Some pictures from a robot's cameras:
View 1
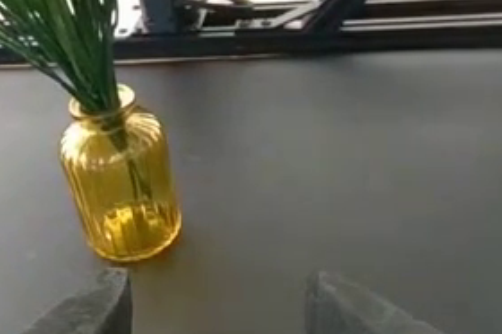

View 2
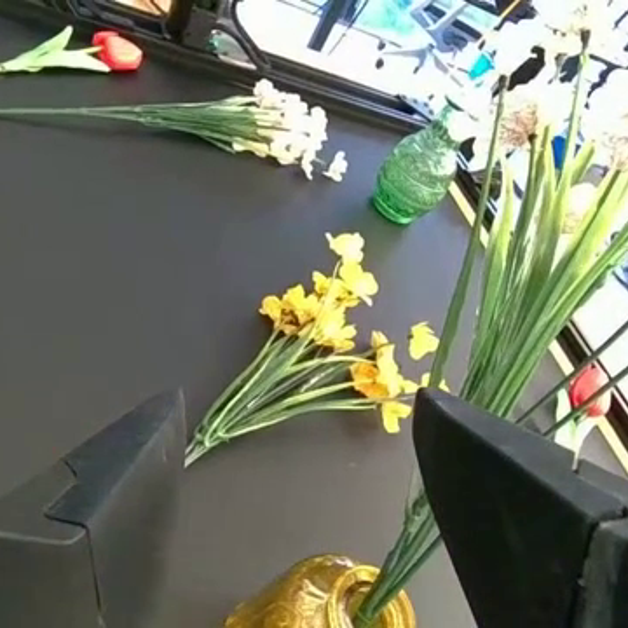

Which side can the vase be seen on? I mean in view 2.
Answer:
Right.
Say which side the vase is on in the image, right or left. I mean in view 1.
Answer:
Left.
